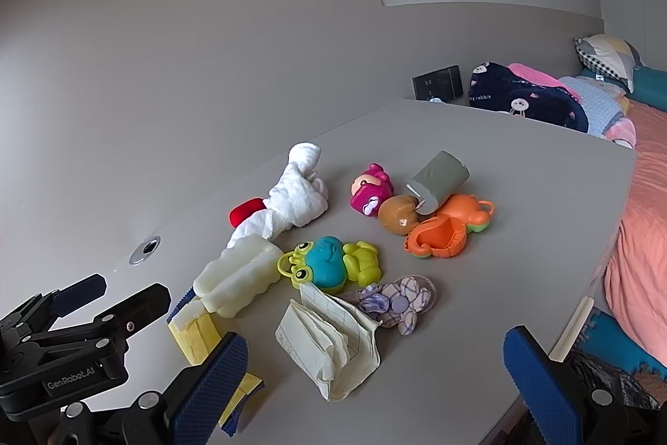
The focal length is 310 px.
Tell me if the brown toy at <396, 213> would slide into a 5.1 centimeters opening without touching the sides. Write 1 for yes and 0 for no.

1

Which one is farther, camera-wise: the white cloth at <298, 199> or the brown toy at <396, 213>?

white cloth

